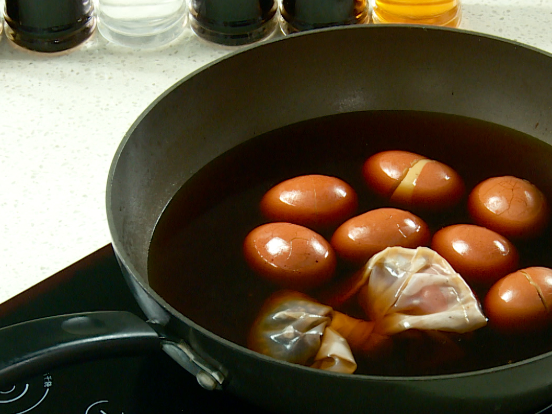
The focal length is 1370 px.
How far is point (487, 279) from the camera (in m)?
0.733
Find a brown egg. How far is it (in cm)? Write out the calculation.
Position in the image: (413, 180)
Edge pixels: (363, 167), (463, 194)
Size in pixels = sqrt((463 - 363)^2 + (194 - 167)^2) = 104 px
Actual size ≈ 5.9 cm
Depth = focal length * actual size / size in pixels = 1370 * 5.9 / 104 = 77.7 cm
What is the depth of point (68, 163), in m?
0.827
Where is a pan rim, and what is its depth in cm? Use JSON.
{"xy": [395, 379], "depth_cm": 58.5}
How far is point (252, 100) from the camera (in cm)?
80.5
